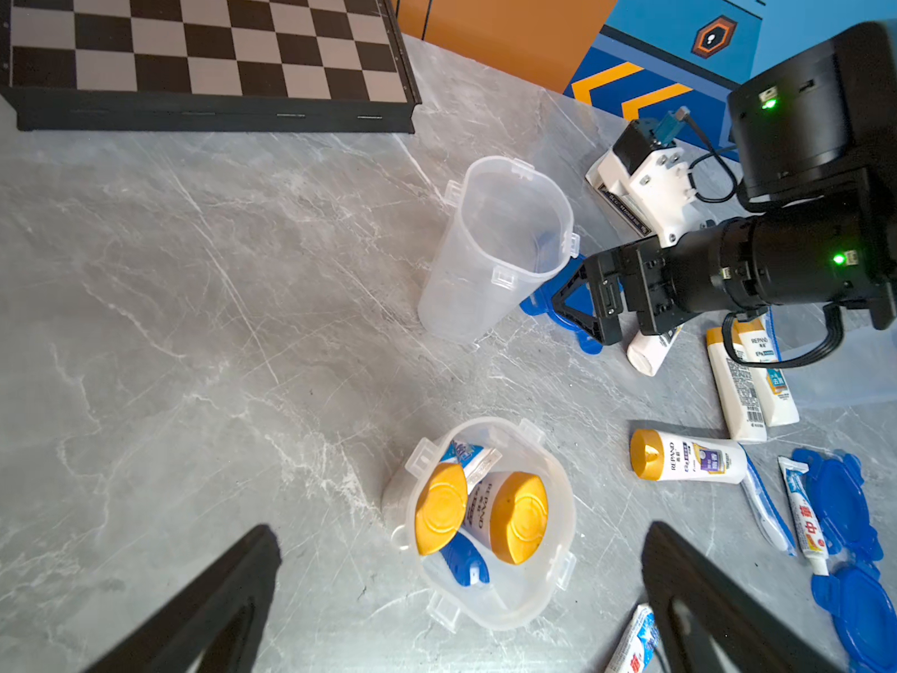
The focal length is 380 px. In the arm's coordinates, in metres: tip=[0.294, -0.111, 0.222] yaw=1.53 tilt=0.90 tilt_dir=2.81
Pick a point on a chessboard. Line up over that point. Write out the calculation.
Chessboard: pixel (87, 64)
Going straight down, the gripper lands at: (404, 523)
Gap right in the image: about -0.233 m
Gap up in the image: about 0.290 m
Image right, in the arm's axes = (cos(yaw), sin(yaw)) = (cos(1.53), sin(1.53)) = (0.041, 0.999)
Image up, in the arm's axes = (-sin(yaw), cos(yaw)) = (-0.999, 0.041)
Move = gap right * image right + gap up * image up = -0.233 * (0.041, 0.999) + 0.290 * (-0.999, 0.041) = (-0.299, -0.221) m
New position = tip + move = (0.294, -0.111) + (-0.299, -0.221) = (-0.005, -0.332) m
Length of the move = sqrt((-0.299)^2 + (-0.221)^2) = 0.372 m
Lined up to begin with (within 0.02 m)? 0.372 >= 0.02, so no
